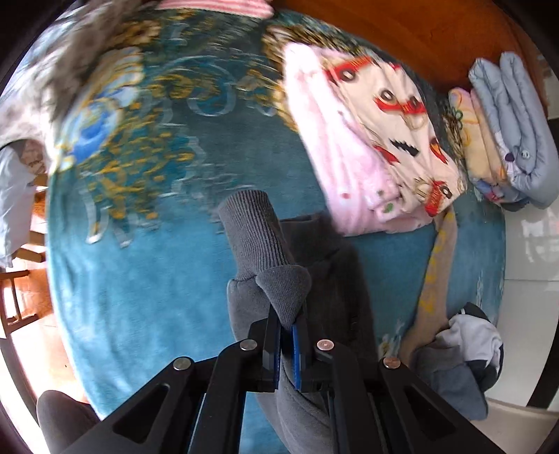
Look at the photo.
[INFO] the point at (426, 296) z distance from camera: 375 mm.
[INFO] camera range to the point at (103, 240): 173 mm.
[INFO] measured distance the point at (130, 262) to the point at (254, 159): 190 mm.
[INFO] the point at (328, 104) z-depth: 243 mm.
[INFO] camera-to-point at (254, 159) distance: 250 mm.
